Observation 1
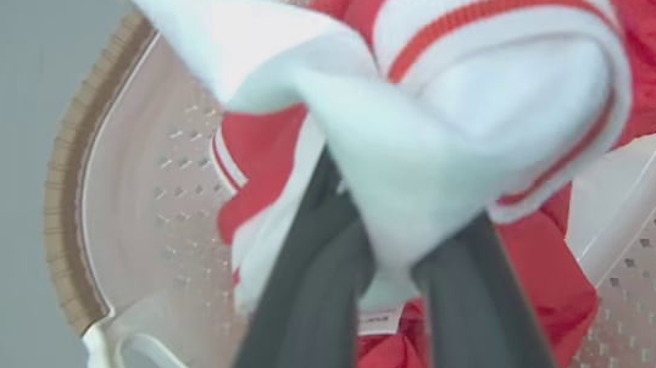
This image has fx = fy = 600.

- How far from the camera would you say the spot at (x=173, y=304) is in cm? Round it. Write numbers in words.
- twenty-five centimetres
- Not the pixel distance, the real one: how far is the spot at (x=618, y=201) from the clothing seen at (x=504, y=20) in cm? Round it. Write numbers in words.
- twenty-five centimetres
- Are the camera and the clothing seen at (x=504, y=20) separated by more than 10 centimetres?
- nope
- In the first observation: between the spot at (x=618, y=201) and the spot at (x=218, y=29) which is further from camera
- the spot at (x=618, y=201)
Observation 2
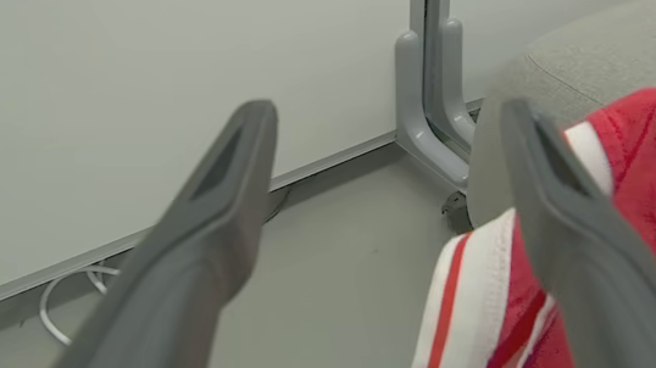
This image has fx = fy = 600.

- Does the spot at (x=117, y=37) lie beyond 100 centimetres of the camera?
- nope
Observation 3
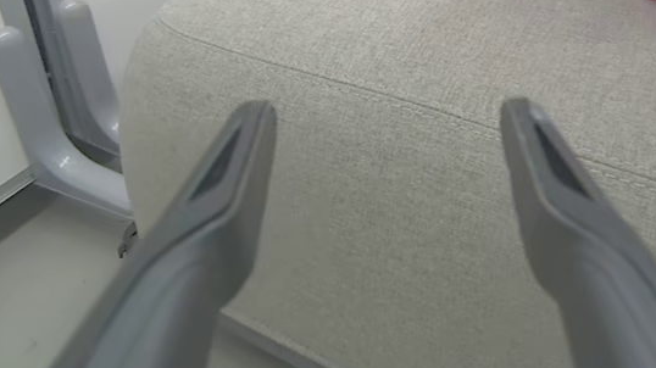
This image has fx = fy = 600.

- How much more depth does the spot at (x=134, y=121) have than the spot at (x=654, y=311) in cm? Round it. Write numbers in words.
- thirty-eight centimetres
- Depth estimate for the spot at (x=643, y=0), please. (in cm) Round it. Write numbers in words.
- thirty-three centimetres
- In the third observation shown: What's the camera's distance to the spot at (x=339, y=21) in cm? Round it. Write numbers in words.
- thirty-six centimetres
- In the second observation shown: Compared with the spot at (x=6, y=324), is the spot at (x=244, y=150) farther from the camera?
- nope
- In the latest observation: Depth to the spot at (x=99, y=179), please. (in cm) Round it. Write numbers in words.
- seventy-one centimetres
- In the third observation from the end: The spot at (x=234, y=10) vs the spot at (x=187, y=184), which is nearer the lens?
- the spot at (x=234, y=10)
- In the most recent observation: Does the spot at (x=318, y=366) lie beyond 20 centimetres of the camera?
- yep
